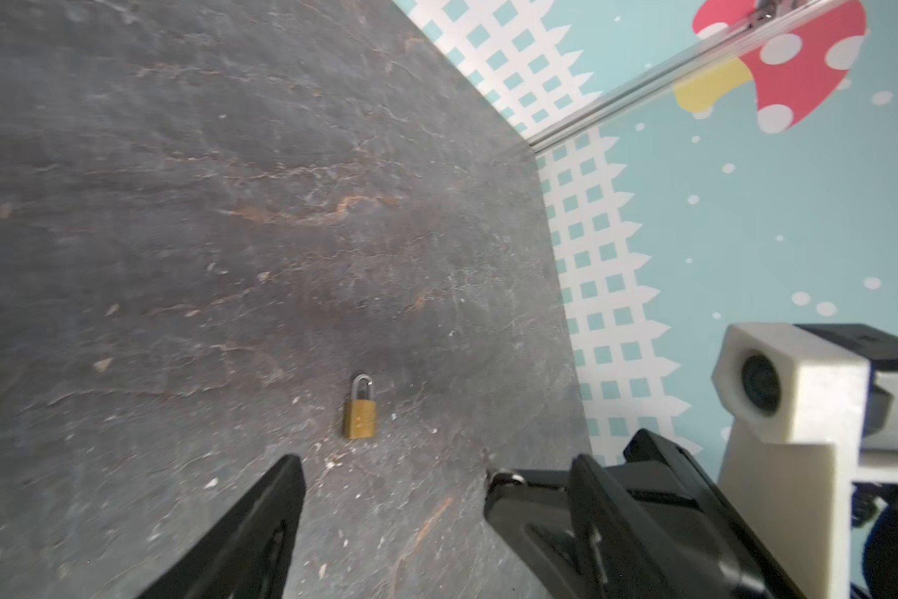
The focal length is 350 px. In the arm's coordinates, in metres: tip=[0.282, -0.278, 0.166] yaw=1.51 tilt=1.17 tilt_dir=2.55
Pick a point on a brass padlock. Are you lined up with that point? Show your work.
Brass padlock: pixel (361, 411)
Where the gripper would land if it went straight down: (204, 470)
Gap right in the image ≈ 0.090 m
Gap up in the image ≈ 0.034 m
Image right, in the arm's axes = (cos(yaw), sin(yaw)) = (cos(1.51), sin(1.51)) = (0.061, 0.998)
Image up, in the arm's axes = (-sin(yaw), cos(yaw)) = (-0.998, 0.061)
Move = gap right × image right + gap up × image up = 0.090 × (0.061, 0.998) + 0.034 × (-0.998, 0.061) = (-0.028, 0.092) m
Goal = tip + move = (0.282, -0.278) + (-0.028, 0.092) = (0.254, -0.186) m
Length of the move = √((-0.028)² + 0.092²) = 0.096 m
Lined up (within 0.02 m)? 0.096 ≥ 0.02, so no
